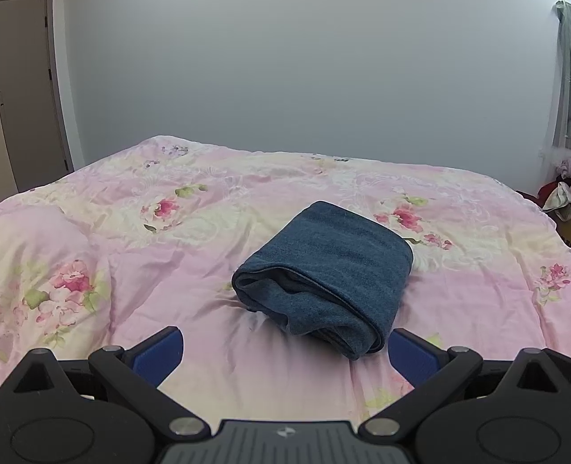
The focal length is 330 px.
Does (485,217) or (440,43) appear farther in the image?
(440,43)

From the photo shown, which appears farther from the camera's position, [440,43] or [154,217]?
[440,43]

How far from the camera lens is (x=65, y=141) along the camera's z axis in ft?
8.557

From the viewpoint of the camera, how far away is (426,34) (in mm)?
1626

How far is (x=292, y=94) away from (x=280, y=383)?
200.7 centimetres

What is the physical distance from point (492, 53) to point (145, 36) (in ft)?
8.074

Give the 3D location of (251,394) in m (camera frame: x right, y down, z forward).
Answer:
(-0.041, 0.192, 0.358)

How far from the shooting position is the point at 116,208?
0.800 meters

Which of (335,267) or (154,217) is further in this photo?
(154,217)

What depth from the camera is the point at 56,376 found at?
6.8 cm

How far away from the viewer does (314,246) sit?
50.6 centimetres

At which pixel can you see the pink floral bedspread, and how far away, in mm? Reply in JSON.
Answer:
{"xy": [114, 238], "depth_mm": 676}

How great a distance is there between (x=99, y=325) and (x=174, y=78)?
2289mm

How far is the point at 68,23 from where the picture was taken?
7.039ft

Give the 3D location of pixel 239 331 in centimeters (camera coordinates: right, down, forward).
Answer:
(-6.4, 13.8, 44.6)

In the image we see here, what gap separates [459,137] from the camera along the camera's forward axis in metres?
1.887

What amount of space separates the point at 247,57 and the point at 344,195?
166.6 cm

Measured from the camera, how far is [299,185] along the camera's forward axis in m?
0.852
